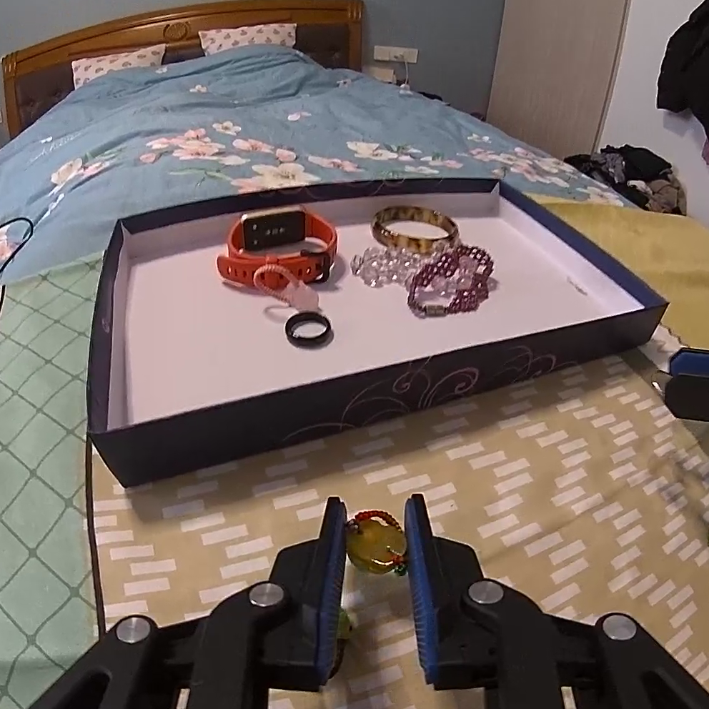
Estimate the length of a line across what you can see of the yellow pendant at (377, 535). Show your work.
True size: about 1.9 cm
Edges: (377, 509), (377, 574)
Size in pixels = 574 - 509 = 65 px
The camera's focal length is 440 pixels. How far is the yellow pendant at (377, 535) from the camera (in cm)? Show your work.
Depth = focal length * true size / size in pixels = 440 * 1.9 / 65 = 12.9 cm
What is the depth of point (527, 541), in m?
0.146
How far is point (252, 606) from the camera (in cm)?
7.4
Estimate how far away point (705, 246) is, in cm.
39.2
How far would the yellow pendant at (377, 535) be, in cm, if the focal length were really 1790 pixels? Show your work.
Depth = focal length * true size / size in pixels = 1790 * 1.9 / 65 = 52.3 cm
